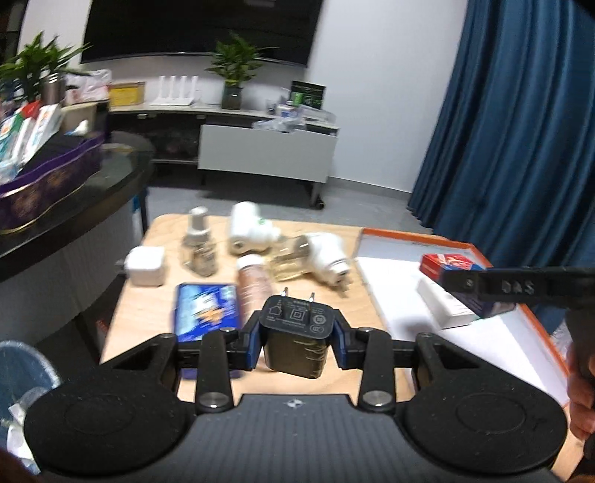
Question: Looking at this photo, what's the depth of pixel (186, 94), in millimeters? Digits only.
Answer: 1266

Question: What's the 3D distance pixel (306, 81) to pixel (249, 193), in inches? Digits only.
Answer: 29.2

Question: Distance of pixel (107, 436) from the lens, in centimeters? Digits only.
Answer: 3.9

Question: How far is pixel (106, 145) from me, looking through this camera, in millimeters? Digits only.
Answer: 486

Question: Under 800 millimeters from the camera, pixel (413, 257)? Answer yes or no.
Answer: yes

